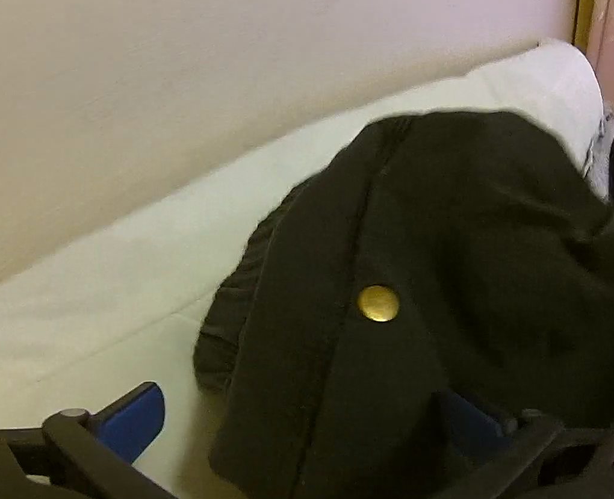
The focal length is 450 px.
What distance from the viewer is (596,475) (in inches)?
2.43

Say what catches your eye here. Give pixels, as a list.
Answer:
- white pillow [545,77]
- pale wall [195,48]
- round gold button [377,304]
- black pants [436,259]
- bed [14,330]

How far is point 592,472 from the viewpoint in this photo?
0.063 meters

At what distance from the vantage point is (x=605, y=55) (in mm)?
1336

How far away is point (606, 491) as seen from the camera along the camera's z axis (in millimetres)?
57
